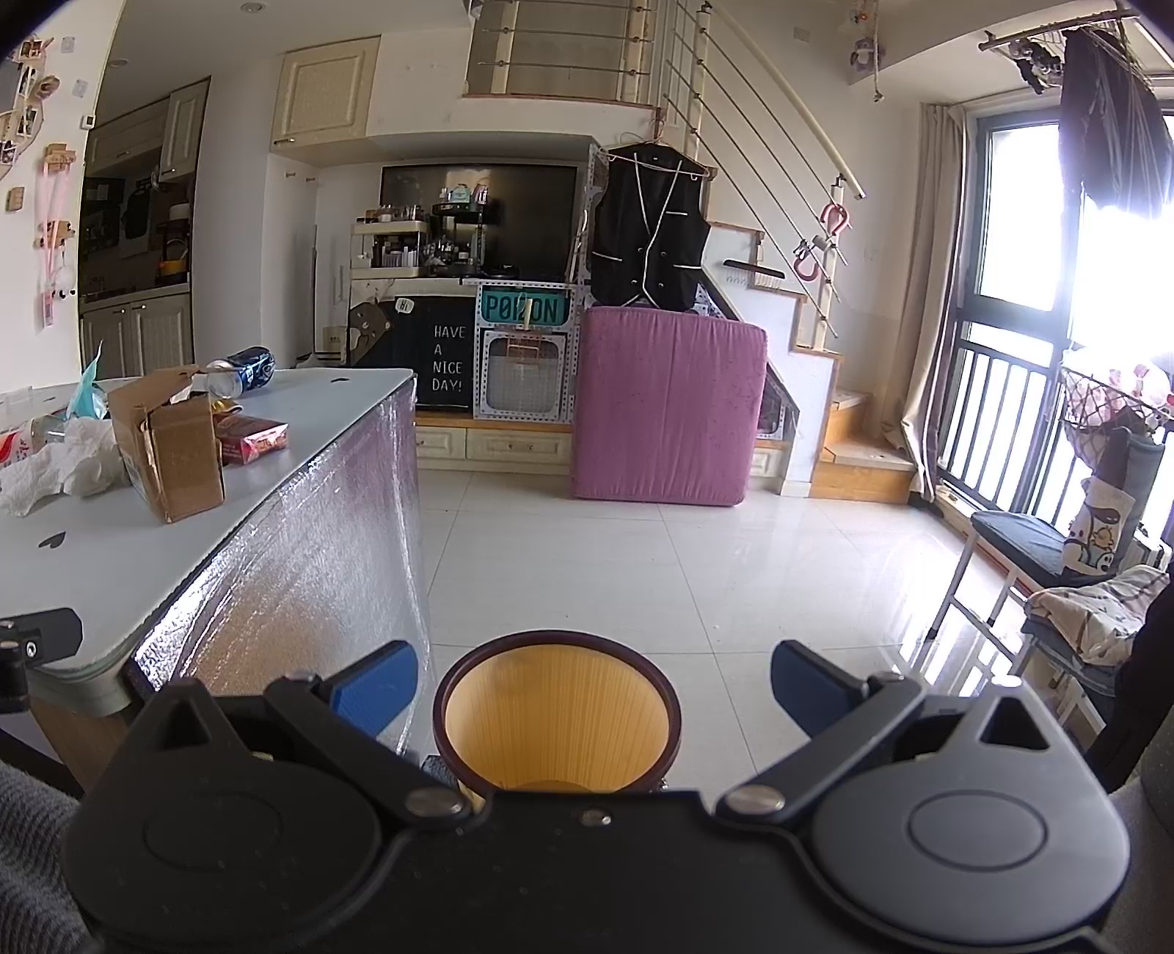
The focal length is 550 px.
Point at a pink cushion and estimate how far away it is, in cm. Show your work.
Pixel: (670, 385)
Endpoints: (661, 502), (676, 313)
Apparent size = sqrt((676 - 661)^2 + (502 - 313)^2) = 190 px
Physical size: about 75.1 cm
Distance from the camera = focal length * physical size / apparent size = 550 * 75.1 / 190 = 217.4 cm
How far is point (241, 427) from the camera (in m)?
0.40
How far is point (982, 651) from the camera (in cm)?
143.8
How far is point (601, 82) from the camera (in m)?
1.72
